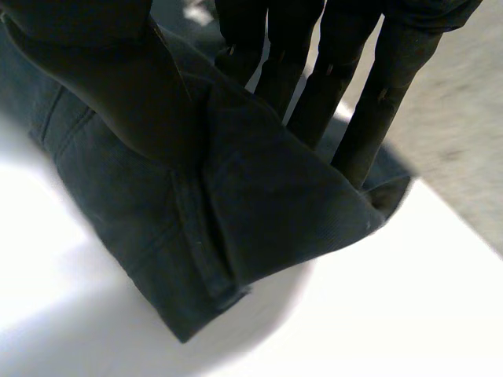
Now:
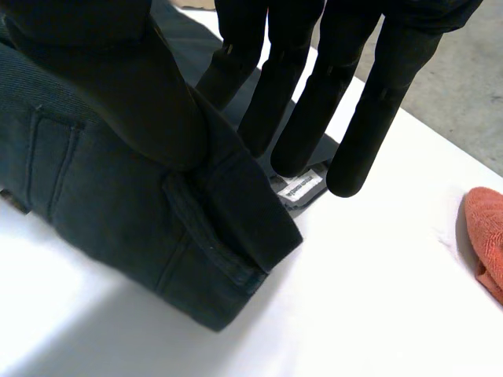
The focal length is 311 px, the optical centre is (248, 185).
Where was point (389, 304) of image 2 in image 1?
out of view
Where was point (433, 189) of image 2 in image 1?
[488, 316]
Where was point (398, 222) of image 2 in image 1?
[441, 347]
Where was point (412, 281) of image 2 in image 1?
out of view
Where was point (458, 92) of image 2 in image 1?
out of view
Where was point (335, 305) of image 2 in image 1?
out of view
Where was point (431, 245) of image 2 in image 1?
out of view
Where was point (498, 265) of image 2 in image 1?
out of view
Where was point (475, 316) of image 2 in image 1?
out of view
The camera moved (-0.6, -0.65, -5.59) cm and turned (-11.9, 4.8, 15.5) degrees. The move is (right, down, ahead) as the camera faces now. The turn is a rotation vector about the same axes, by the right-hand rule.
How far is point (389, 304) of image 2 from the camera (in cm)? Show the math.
In image 1: out of view, so can't triangulate
Depth by eye ≈ 24.5 cm
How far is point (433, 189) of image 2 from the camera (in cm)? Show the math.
In image 1: (488, 316)
Lens distortion: small
Corrected for the turn = (488, 316) rotated by (11.9, -4.8, -15.5) degrees = (456, 183)
Shift in x = 456 - 433 = 23 px
Pixels from centre = 456 - 248 = 208 px
Depth = (focal length · move right - pixels from centre · move ahead) / shift = (311 · (-0.6) - 208 · (-5.59)) / 23 = (-186.6 - (-1162.72)) / 23 = 976.12 / 23 = 42.4 cm
